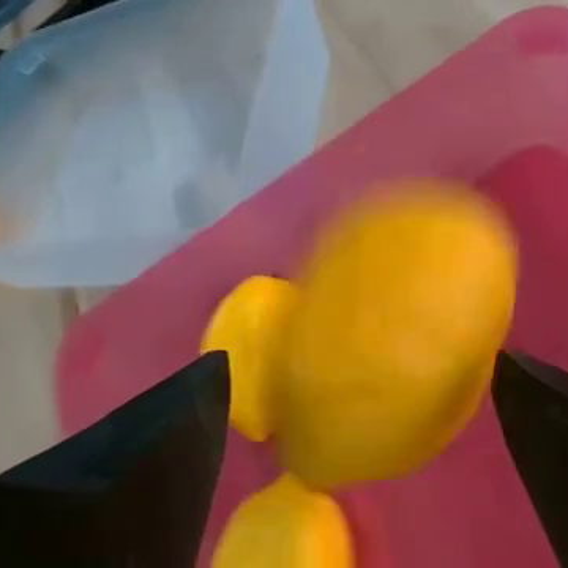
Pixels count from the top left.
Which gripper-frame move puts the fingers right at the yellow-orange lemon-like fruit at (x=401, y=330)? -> 0.6 cm to the right, 0.8 cm up and 0.4 cm forward in the hand's frame.
